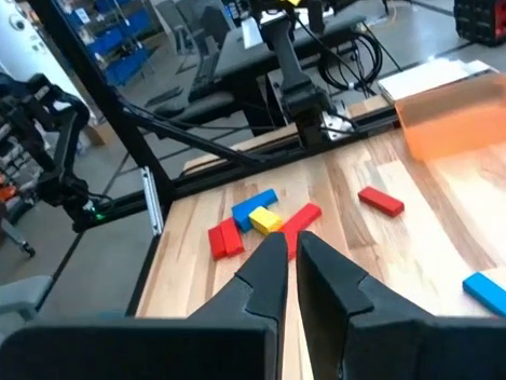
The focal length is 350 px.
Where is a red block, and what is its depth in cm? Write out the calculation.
Position in the image: (375, 198)
Edges: (360, 191), (400, 211)
Apparent span = √((400 - 360)² + (211 - 191)²) = 45 px
True span ≈ 7.4 cm
Depth = focal length · true span / apparent span = 350 · 7.4 / 45 = 57.6 cm
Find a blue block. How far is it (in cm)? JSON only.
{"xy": [481, 287], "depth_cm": 38.4}
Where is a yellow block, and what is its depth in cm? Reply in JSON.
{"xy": [265, 221], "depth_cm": 59.4}
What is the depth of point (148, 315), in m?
0.56
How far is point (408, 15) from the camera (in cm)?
378.2
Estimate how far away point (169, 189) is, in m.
0.82
